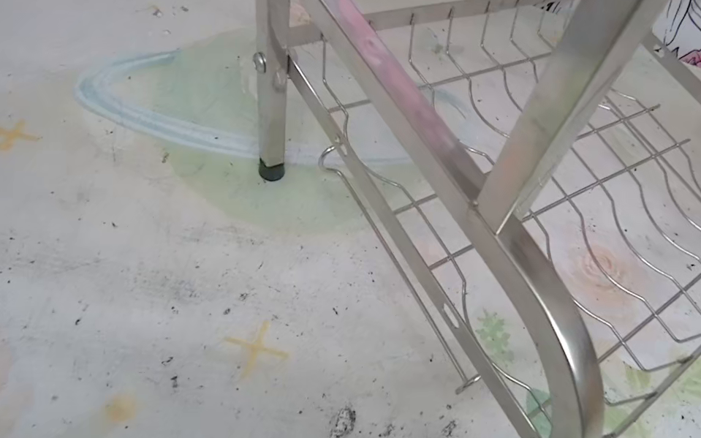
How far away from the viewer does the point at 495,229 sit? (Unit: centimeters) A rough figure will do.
14 cm
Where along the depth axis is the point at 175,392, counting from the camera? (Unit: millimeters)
254 mm
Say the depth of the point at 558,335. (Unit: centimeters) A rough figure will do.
13 cm
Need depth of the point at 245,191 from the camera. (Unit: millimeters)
329 mm
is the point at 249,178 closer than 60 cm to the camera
yes
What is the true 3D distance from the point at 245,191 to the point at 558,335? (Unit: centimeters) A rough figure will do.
24 cm
